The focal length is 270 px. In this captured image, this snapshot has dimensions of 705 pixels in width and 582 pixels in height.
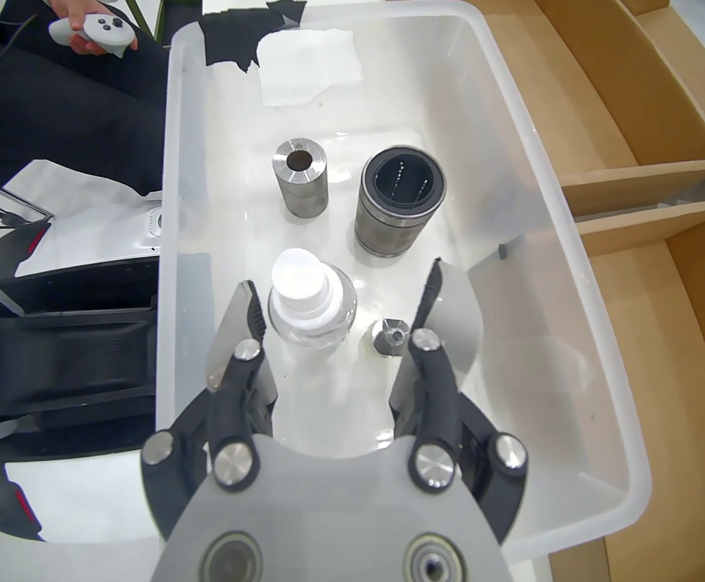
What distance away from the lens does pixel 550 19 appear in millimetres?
287

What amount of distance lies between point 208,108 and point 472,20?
0.617 ft

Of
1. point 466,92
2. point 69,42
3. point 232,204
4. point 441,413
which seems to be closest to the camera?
point 441,413

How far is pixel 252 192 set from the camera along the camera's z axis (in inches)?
9.06

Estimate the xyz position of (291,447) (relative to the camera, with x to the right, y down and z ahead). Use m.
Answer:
(-0.045, 0.111, 0.191)

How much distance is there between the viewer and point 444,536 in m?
0.049

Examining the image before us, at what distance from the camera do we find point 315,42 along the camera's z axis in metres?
0.165

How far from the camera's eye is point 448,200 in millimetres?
222

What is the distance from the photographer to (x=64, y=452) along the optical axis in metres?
0.369

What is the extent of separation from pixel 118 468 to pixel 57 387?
0.620ft

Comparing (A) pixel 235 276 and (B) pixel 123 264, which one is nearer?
(A) pixel 235 276

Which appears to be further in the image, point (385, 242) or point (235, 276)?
point (235, 276)

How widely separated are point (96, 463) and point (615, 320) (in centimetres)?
66.3

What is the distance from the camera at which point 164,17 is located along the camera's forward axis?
88.0cm

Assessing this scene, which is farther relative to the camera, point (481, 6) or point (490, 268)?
point (481, 6)

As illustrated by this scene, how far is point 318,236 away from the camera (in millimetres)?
224

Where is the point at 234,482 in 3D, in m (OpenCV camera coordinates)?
(-0.024, 0.039, 0.054)

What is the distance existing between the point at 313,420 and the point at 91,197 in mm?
1121

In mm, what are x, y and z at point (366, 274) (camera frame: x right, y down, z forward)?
(9, -13, 219)

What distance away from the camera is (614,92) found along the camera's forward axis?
249mm

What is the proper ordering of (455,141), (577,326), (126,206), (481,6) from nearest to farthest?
1. (577,326)
2. (455,141)
3. (481,6)
4. (126,206)

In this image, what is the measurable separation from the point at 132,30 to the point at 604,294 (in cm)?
70.4

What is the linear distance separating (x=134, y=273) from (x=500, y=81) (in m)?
0.590
